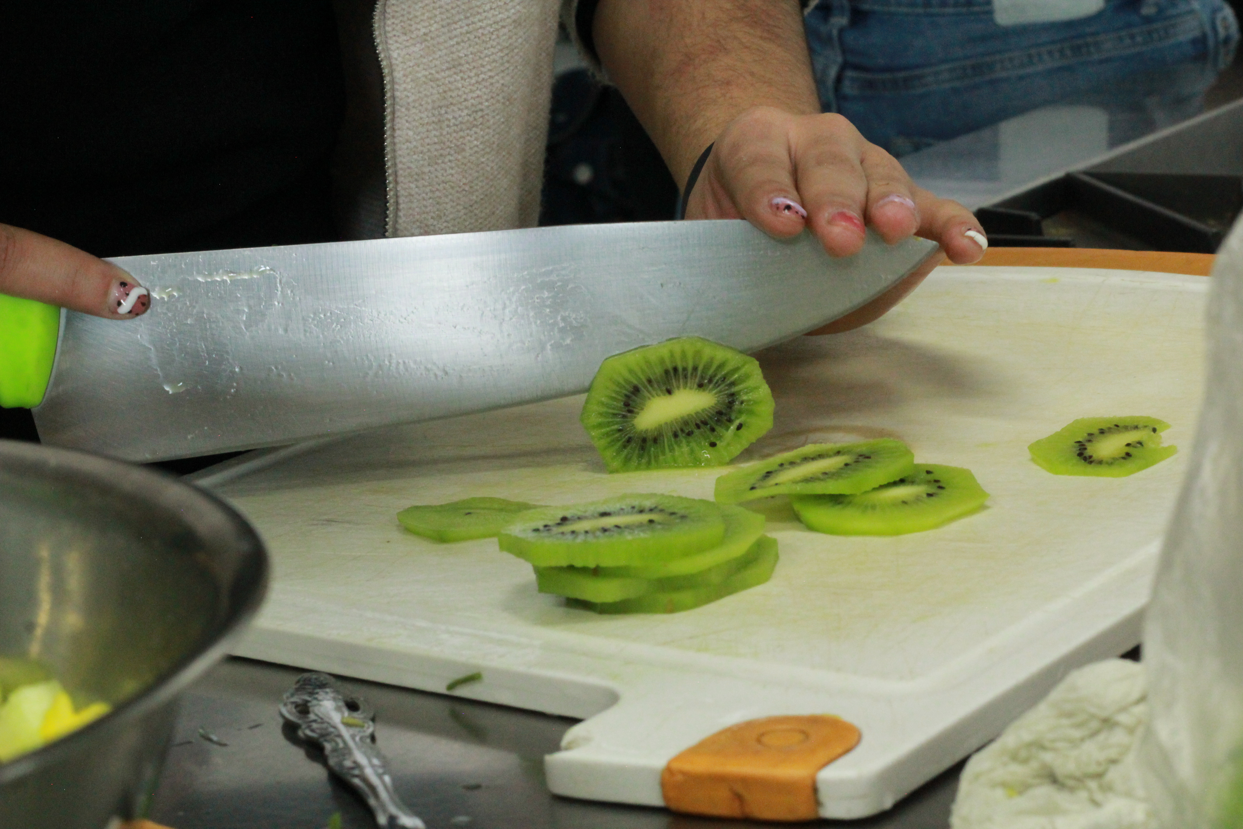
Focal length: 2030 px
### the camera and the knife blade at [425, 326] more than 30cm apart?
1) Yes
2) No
1

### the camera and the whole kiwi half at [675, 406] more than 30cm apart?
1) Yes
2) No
1

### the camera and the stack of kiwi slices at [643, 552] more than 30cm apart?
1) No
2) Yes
2

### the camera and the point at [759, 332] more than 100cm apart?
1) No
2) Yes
1

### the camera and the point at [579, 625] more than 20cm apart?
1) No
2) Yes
2

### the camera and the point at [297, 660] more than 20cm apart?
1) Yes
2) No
1

